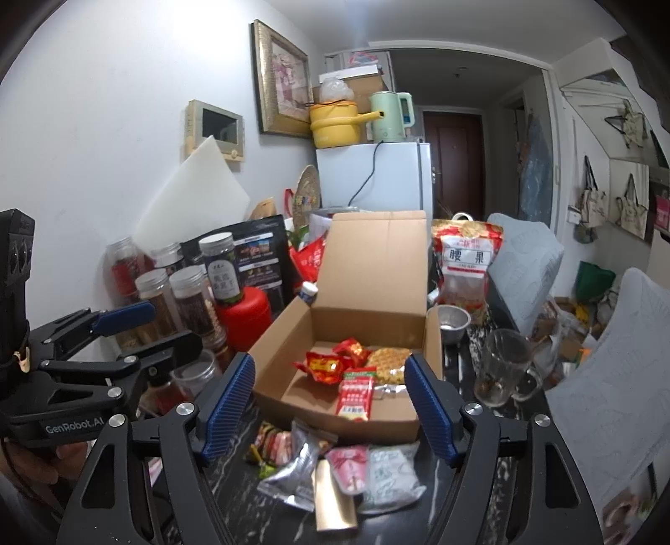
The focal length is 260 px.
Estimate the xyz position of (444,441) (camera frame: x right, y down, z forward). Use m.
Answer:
(0.037, 0.050, 0.067)

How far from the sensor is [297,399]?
41.4cm

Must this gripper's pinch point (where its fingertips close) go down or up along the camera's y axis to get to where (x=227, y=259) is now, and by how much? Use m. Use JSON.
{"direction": "up", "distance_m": 0.080}

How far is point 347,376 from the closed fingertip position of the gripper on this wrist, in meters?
0.318

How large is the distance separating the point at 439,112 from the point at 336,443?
405.8 cm

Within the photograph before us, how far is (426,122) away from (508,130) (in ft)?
4.109

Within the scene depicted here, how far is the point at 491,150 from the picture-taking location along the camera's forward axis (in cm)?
268.9

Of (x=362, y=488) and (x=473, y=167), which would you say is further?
(x=473, y=167)

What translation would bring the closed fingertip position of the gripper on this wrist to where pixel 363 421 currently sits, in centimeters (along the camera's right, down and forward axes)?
(3.9, 12.4, 14.6)

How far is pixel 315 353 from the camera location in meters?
0.480

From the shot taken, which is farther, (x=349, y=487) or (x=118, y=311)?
(x=349, y=487)

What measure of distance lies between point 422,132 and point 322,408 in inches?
154.05

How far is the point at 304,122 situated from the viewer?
976 millimetres

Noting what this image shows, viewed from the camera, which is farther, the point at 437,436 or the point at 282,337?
the point at 282,337

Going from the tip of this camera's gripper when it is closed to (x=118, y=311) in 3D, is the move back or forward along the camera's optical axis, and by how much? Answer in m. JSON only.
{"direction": "forward", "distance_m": 0.024}

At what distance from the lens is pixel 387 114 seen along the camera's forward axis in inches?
35.74

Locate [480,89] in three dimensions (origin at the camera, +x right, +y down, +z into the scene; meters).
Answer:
(1.681, -2.191, 1.869)

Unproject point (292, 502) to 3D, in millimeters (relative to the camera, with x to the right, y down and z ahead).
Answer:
(-41, 240, 211)

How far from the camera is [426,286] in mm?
479

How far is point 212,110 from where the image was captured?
516mm

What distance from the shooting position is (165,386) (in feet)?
1.110

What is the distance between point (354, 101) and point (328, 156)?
1.014 ft

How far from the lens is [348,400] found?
1.255 feet

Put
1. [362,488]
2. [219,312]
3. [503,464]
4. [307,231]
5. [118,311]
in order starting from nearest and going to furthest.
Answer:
1. [118,311]
2. [362,488]
3. [503,464]
4. [219,312]
5. [307,231]

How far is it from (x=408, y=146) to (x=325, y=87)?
0.434 metres

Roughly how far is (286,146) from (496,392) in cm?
108.1

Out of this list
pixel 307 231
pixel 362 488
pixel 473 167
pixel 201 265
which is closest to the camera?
pixel 362 488
